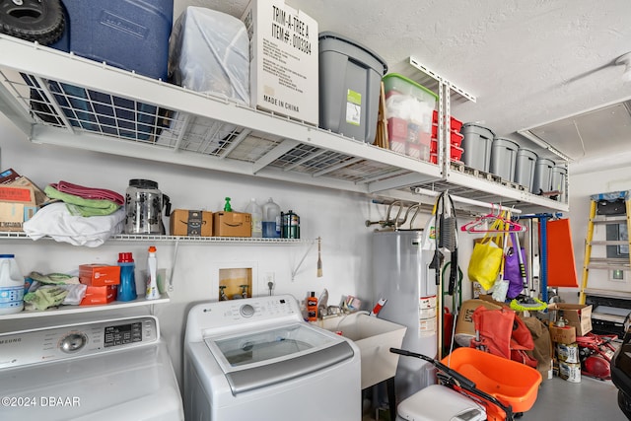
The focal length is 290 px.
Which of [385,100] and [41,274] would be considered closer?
[41,274]

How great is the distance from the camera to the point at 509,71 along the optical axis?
1.85 m

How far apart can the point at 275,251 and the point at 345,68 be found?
1250 mm

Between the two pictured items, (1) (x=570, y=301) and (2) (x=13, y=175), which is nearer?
(2) (x=13, y=175)

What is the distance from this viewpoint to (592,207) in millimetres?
3715

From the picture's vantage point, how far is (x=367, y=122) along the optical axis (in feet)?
4.85

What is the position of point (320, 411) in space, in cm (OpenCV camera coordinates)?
(2, 83, 118)

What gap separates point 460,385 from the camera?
159 centimetres

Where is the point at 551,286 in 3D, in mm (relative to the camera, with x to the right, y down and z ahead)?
(2866, 921, 3461)

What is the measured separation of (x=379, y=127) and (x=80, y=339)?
1.74m

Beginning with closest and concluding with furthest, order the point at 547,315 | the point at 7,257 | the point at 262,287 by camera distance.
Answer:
the point at 7,257 → the point at 262,287 → the point at 547,315

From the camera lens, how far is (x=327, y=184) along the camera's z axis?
6.73 ft

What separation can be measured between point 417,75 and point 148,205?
1819 mm

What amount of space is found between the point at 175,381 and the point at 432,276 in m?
1.91

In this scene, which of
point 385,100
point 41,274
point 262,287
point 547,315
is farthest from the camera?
point 547,315

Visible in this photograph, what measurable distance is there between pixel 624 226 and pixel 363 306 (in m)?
3.59

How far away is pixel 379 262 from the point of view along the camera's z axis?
246 centimetres

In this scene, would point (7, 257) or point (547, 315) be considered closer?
point (7, 257)

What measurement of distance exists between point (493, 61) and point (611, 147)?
274 cm

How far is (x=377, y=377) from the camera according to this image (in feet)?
6.06

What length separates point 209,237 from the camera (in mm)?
1492

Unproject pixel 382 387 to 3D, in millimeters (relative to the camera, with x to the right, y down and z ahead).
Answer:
(521, 1389, 2232)

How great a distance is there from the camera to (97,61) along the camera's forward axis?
0.86 meters
